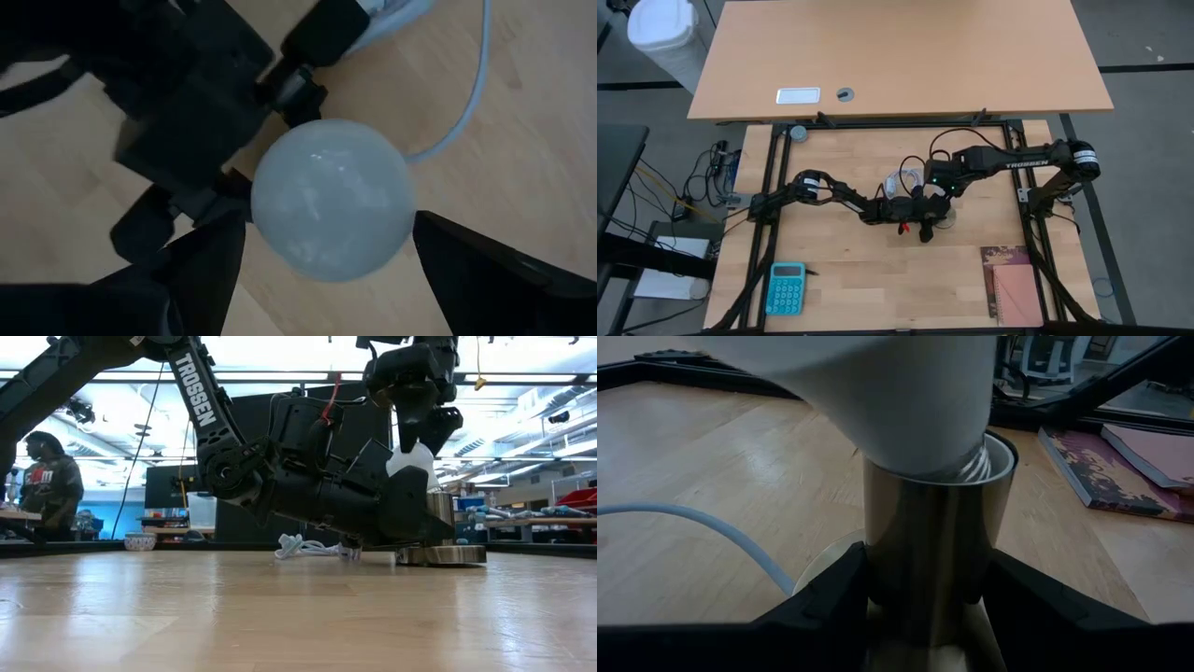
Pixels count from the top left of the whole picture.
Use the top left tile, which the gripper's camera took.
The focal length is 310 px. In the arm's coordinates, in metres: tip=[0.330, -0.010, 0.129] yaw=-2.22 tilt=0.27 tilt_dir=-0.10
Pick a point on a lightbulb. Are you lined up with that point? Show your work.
Lightbulb: pixel (332, 198)
Going straight down, the gripper lands at: (330, 221)
Error right in the image ≈ 0.001 m
Error up in the image ≈ 0.012 m
Image right, in the arm's axes = (cos(yaw), sin(yaw)) = (cos(-2.22), sin(-2.22)) = (-0.605, -0.797)
Image up, in the arm's axes = (-sin(yaw), cos(yaw)) = (0.797, -0.605)
Move = error right * image right + error up * image up = 0.001 * (-0.605, -0.797) + 0.012 * (0.797, -0.605) = (0.009, -0.008) m
Target = tip + move = (0.330, -0.010) + (0.009, -0.008) = (0.339, -0.018) m
Distance to move = sqrt(0.009^2 + (-0.008)^2) = 0.012 m
Lined up (within 0.02 m)? 0.012 < 0.02, so yes
